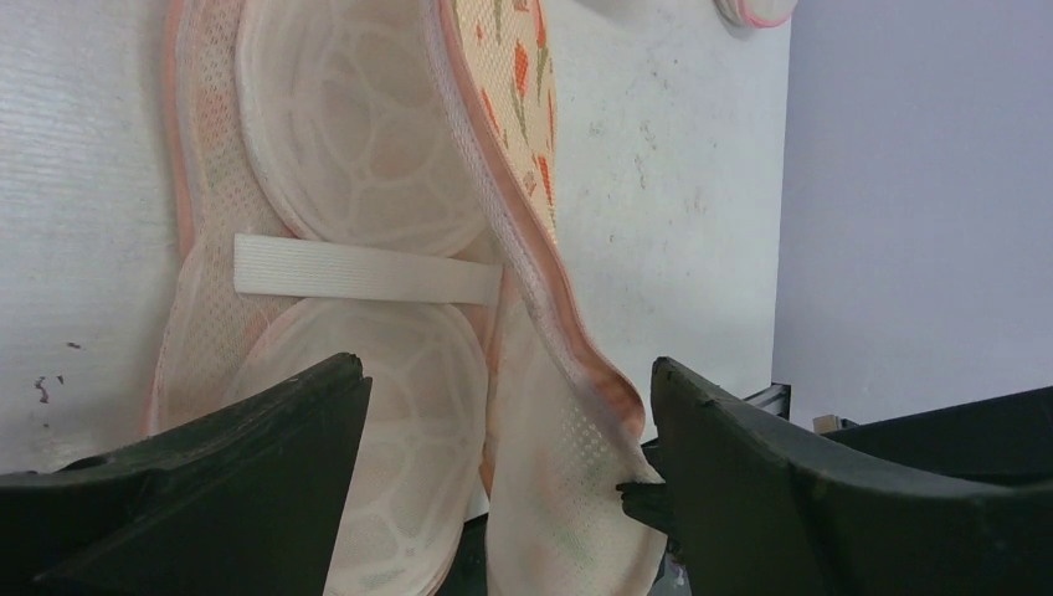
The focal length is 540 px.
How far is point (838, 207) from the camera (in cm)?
70.4
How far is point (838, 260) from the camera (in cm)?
70.6
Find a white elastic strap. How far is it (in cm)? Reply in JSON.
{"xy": [283, 266], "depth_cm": 22.9}
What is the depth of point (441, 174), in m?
0.27
